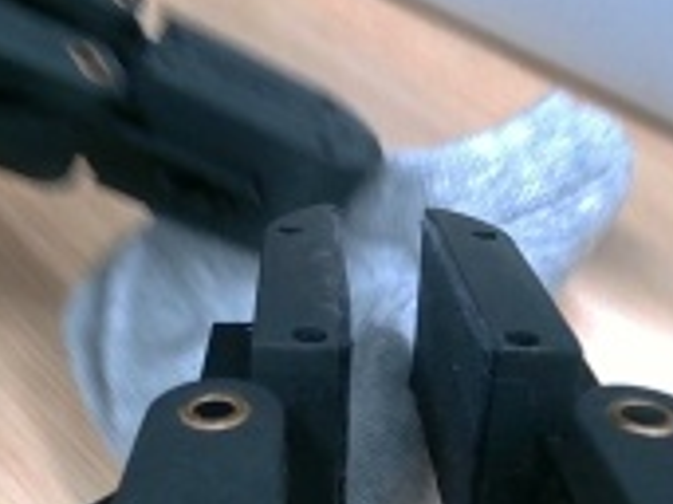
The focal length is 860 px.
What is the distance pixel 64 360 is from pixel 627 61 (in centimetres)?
12.7

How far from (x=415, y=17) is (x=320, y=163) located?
98mm

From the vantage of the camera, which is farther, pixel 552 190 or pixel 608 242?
pixel 608 242

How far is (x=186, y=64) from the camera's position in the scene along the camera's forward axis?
12.6 cm

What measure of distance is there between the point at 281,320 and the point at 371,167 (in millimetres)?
54

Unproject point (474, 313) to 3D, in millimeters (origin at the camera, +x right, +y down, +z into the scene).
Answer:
(12, 5, 77)

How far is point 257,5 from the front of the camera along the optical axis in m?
0.216

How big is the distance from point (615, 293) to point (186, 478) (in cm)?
12.1

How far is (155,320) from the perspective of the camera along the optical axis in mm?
122

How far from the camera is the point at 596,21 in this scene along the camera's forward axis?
178mm

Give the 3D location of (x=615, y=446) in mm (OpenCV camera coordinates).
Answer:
(20, 14, 63)

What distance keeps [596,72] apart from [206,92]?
3.95 inches

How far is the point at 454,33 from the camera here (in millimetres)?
207

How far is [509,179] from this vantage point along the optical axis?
0.389 ft

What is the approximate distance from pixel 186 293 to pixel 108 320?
0.012m

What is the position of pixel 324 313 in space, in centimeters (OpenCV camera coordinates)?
(-0.1, 0.5, 7.6)

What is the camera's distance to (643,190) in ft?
0.583

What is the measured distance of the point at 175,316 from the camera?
12.3 centimetres

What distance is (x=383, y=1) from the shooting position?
0.215m

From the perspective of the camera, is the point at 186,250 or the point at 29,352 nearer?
the point at 186,250
